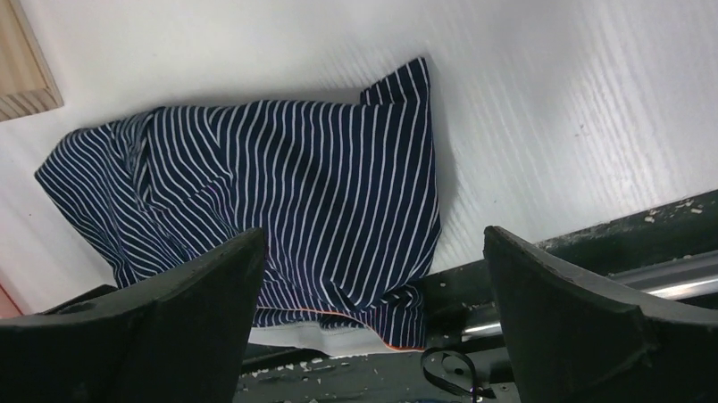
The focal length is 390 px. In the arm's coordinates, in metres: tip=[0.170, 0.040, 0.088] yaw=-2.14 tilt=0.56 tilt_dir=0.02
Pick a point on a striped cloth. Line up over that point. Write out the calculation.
Striped cloth: pixel (162, 180)
Going straight down, the gripper lands at: (411, 177)
Gap right in the picture ≈ -0.162 m
Gap up in the picture ≈ -0.021 m
Picture right, in the arm's axes = (cos(yaw), sin(yaw)) = (cos(-2.14), sin(-2.14)) = (-0.539, -0.842)
Picture up, in the arm's axes = (-sin(yaw), cos(yaw)) = (0.842, -0.539)
Move = gap right × picture right + gap up × picture up = -0.162 × (-0.539, -0.842) + (-0.021) × (0.842, -0.539) = (0.070, 0.148) m
Goal = tip + move = (0.170, 0.040) + (0.070, 0.148) = (0.240, 0.188) m
Distance to move = √(0.070² + 0.148²) = 0.164 m
Lined up to begin with (within 0.02 m)? 0.164 ≥ 0.02, so no
